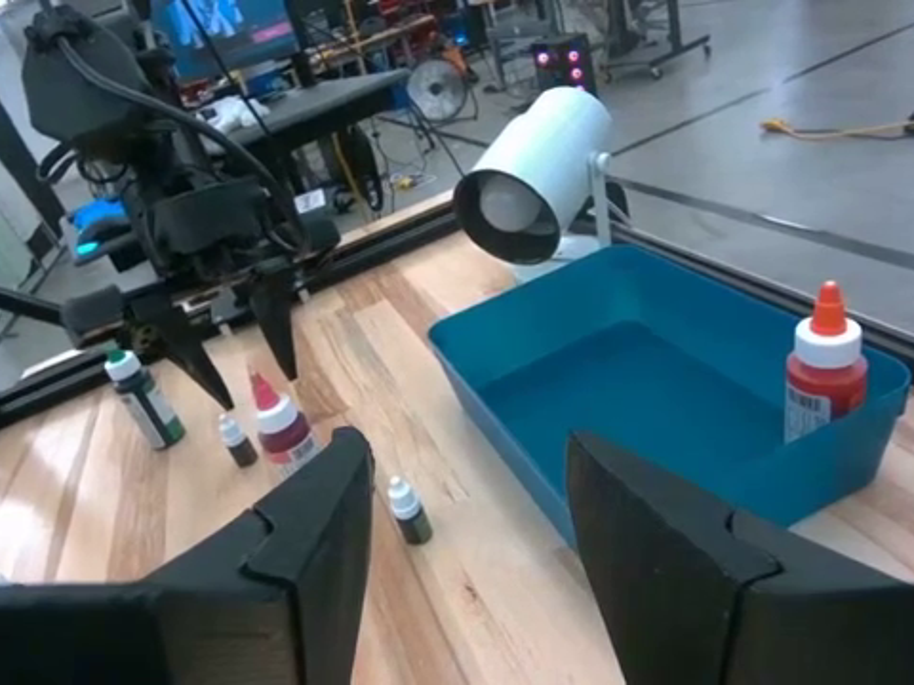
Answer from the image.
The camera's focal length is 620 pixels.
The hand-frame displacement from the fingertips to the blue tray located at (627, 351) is 6.4 inches right, 4.9 inches down and 14.7 inches forward.
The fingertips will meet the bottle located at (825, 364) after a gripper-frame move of 7.6 inches right, 2.3 inches down and 7.3 inches forward.
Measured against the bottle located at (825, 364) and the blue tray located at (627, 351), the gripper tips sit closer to the bottle.
